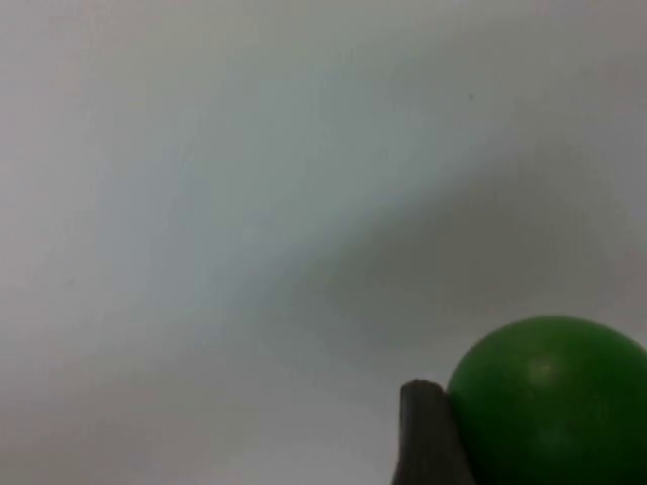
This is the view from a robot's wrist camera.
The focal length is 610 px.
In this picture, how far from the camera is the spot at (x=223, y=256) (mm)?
247 millimeters.
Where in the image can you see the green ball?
(x=551, y=405)
